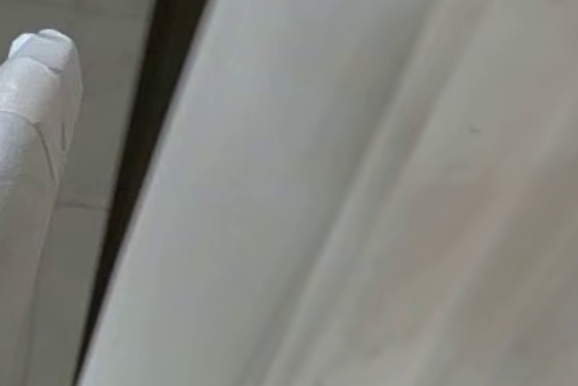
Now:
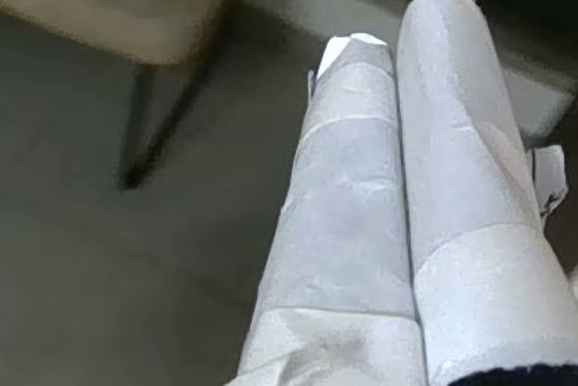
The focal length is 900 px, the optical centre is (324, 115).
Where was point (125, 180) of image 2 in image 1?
out of view
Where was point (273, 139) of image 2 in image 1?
out of view
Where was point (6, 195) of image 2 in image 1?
out of view
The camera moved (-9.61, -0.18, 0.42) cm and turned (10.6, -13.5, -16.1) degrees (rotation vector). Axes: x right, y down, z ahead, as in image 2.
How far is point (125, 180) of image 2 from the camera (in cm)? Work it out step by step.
Match in image 1: out of view, so can't triangulate
Depth ≈ 186.6 cm
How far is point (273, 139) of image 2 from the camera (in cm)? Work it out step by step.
Match in image 1: out of view, so can't triangulate
Depth ≈ 214.2 cm
